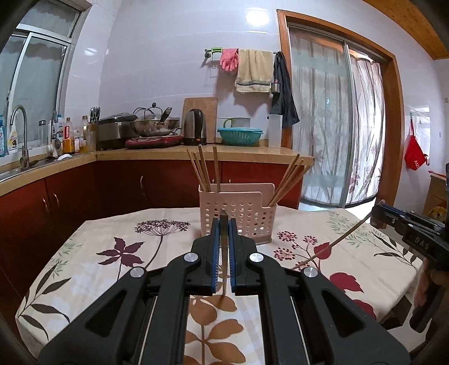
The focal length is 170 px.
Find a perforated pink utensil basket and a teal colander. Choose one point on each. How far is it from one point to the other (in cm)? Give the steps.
Perforated pink utensil basket: pixel (245, 202), depth ~ 37.8 cm
Teal colander: pixel (231, 136), depth ~ 102.1 cm
Offset in the image plane ~ 31.7 cm
Depth offset = 102.1 - 37.8 = 64.3 cm
Total distance = sqrt(offset in the image plane**2 + depth offset**2) = sqrt(31.7**2 + 64.3**2) = 71.7 cm
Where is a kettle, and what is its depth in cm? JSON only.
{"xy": [194, 124], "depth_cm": 98.6}
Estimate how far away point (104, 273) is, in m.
0.265
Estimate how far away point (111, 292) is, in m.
0.049
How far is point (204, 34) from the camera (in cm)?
104.8
